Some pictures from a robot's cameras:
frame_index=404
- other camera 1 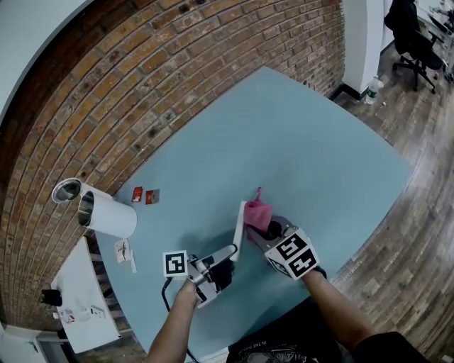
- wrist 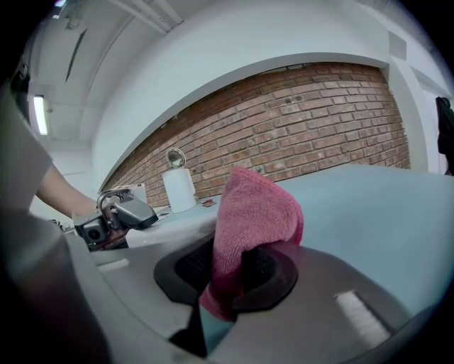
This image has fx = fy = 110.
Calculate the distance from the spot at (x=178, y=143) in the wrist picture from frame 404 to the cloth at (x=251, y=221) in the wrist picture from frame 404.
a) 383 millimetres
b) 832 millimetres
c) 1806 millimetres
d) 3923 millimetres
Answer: b
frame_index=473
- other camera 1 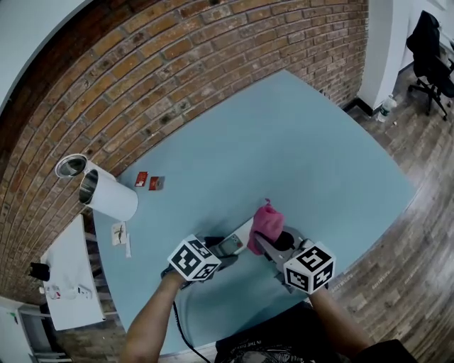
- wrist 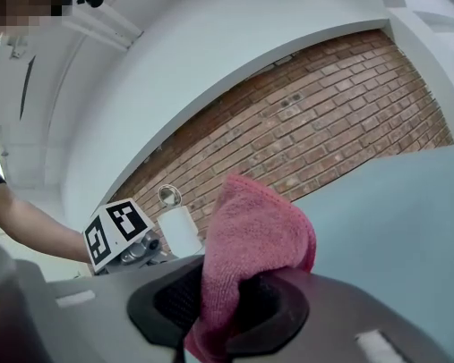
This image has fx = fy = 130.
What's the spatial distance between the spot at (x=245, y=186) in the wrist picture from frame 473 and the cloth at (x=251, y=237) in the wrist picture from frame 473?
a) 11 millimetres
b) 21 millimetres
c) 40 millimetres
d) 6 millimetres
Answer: c
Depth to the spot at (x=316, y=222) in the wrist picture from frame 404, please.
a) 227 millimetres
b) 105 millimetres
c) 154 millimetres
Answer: c
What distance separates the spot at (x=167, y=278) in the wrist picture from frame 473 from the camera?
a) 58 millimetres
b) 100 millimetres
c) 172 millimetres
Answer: a
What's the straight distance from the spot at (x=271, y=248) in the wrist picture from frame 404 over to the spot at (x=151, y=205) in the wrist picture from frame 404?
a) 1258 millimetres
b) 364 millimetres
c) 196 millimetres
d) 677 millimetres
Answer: a
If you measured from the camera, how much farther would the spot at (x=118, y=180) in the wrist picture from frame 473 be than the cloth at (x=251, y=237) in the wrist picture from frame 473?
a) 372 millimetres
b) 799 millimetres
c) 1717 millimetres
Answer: b
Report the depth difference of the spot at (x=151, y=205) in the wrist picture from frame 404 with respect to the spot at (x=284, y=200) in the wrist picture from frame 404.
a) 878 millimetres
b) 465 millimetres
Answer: a
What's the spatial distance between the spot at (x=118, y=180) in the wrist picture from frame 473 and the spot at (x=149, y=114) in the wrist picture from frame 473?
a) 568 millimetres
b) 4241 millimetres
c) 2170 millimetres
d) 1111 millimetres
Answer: a
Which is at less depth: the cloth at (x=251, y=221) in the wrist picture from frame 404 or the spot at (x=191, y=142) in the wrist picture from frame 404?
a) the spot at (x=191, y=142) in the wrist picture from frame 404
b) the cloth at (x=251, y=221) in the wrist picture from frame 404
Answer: b
